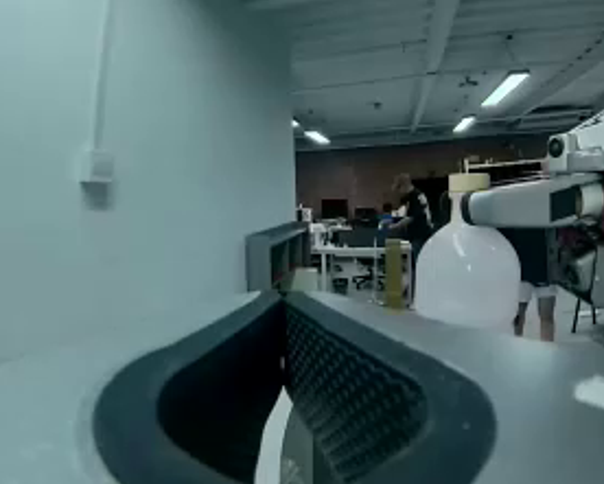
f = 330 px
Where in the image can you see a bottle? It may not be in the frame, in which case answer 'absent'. [469, 270]
